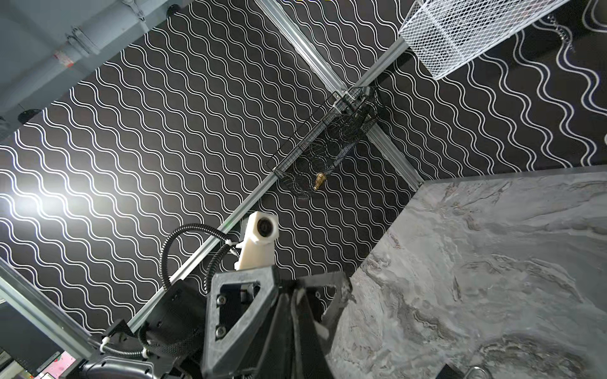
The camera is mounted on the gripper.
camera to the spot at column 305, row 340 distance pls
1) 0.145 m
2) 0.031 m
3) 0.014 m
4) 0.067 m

4) 0.067 m

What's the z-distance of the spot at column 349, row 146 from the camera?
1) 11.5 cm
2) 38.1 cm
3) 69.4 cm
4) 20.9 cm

3) 69.4 cm

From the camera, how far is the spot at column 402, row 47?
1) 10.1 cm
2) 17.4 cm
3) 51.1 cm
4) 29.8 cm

3) 51.1 cm

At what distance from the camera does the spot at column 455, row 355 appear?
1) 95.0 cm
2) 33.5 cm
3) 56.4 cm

2) 33.5 cm

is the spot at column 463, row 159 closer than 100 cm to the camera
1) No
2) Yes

2) Yes

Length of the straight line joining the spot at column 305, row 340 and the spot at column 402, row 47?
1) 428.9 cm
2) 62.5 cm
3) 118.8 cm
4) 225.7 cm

2) 62.5 cm

